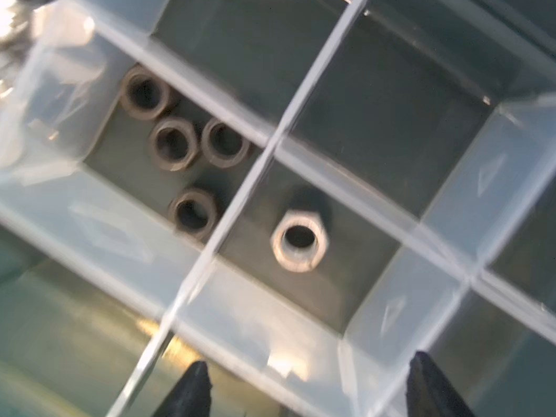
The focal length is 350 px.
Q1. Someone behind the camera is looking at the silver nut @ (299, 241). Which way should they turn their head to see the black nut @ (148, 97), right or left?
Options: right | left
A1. left

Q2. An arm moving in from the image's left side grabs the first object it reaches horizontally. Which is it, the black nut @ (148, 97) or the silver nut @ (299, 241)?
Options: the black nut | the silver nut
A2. the black nut

